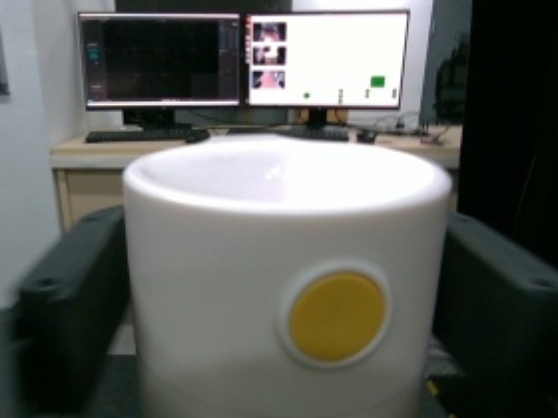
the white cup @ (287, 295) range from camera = 2.4in
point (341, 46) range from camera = 64.3in
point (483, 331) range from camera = 3.1in
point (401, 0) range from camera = 126.8in
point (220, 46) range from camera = 63.5in
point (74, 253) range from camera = 2.9in
